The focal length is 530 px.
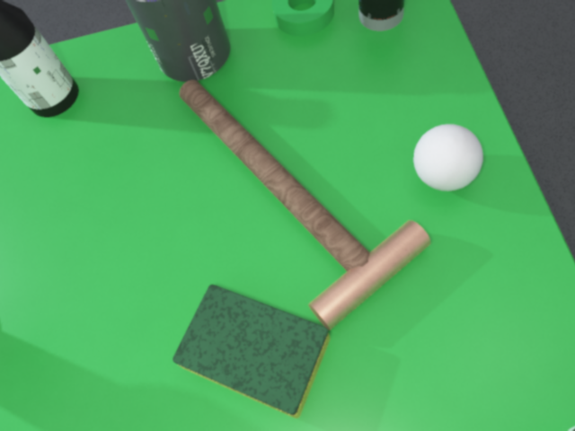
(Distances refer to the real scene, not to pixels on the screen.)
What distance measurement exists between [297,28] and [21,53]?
0.28 meters

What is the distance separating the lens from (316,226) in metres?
0.45

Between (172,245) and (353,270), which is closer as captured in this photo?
(353,270)

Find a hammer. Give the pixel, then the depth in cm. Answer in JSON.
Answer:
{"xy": [314, 216], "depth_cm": 45.5}

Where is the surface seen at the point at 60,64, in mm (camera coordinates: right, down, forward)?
(-239, -160, 564)

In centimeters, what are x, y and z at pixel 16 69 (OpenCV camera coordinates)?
(-26.4, -14.2, 52.0)

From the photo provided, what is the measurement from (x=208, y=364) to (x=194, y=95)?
10.56 inches

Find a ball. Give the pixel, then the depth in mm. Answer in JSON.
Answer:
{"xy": [448, 157], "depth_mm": 431}

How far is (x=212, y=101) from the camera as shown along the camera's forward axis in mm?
531

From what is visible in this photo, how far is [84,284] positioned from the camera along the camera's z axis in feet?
1.59

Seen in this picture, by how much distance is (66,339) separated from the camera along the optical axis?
46.4 centimetres

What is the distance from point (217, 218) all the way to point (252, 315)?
0.372ft

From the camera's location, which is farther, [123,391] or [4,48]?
[4,48]

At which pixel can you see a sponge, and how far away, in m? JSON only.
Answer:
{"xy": [253, 349], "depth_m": 0.409}

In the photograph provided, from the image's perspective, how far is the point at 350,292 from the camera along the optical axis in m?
0.42

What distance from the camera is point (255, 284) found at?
0.46 m

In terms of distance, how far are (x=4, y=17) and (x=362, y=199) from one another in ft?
1.21

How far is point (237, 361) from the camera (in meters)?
0.41

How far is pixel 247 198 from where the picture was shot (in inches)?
19.76

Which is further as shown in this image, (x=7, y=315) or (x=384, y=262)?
(x=7, y=315)
